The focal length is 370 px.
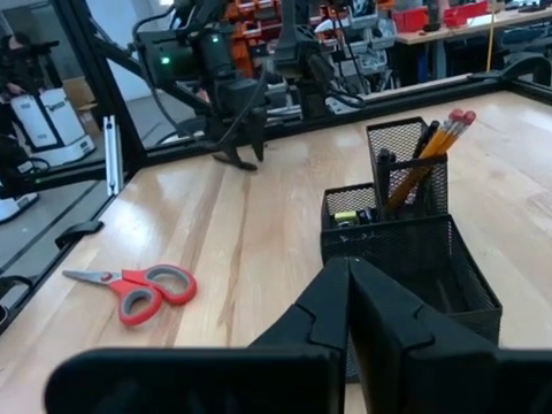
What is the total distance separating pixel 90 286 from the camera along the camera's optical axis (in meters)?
0.41

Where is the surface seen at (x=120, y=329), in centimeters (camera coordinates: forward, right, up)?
(33.5, -13.4, -10.6)

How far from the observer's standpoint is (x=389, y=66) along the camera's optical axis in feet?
6.71

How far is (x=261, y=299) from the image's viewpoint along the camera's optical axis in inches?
12.78

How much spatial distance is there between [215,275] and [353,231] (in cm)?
15.2

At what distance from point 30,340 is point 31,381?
0.05 meters

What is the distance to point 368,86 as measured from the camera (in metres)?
2.09

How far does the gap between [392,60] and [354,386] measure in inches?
83.03

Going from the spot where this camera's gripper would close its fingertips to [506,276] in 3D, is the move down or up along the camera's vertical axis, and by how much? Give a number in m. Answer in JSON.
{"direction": "down", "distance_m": 0.036}

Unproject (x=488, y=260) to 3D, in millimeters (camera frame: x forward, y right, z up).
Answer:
(293, 176, -44)

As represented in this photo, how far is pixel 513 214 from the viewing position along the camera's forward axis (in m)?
0.34

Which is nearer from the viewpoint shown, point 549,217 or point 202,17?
point 549,217

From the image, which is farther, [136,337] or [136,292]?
[136,292]

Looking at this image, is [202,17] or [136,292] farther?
[202,17]

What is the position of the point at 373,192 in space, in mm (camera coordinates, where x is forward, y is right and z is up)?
(379, 101, 15)

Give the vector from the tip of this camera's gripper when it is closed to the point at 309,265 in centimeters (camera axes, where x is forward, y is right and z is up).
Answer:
(24.1, 1.2, -3.6)

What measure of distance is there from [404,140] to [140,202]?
1.327 ft

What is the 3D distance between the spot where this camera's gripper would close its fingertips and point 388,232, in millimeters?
191

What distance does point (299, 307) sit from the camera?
73mm

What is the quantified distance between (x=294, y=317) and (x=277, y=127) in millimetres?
651

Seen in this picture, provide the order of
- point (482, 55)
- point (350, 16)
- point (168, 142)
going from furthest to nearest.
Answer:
point (482, 55) > point (350, 16) > point (168, 142)

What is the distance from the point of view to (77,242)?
511mm

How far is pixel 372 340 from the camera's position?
7.4 centimetres

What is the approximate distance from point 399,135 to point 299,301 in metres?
0.30

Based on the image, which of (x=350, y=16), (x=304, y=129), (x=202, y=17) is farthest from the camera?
(x=350, y=16)

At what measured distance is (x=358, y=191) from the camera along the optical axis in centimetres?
38.0

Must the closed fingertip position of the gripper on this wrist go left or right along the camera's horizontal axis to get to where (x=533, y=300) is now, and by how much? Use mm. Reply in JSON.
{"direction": "right", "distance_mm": 162}
